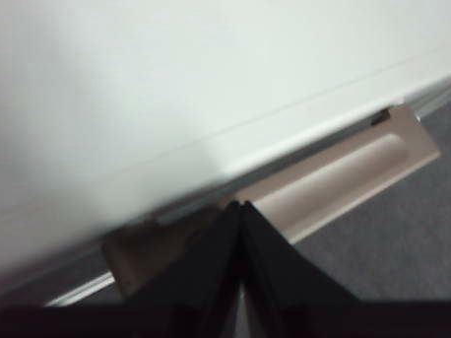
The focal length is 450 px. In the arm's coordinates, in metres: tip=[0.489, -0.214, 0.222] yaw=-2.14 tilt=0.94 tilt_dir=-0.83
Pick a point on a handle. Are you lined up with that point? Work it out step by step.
Handle: at (330, 180)
Spot straight below the gripper: (237, 239)
Error right in the picture ≈ 0.038 m
Error up in the picture ≈ 0.028 m
Picture right, in the arm's axes = (cos(yaw), sin(yaw)) = (cos(-2.14), sin(-2.14)) = (-0.539, -0.842)
Picture up, in the arm's axes = (-sin(yaw), cos(yaw)) = (0.842, -0.539)
Move = error right * picture right + error up * picture up = 0.038 * (-0.539, -0.842) + 0.028 * (0.842, -0.539) = (0.003, -0.047) m
Target = tip + move = (0.489, -0.214) + (0.003, -0.047) = (0.492, -0.261) m
Length of the move = sqrt(0.003^2 + (-0.047)^2) = 0.047 m
Lined up (within 0.02 m)? 0.047 >= 0.02, so no
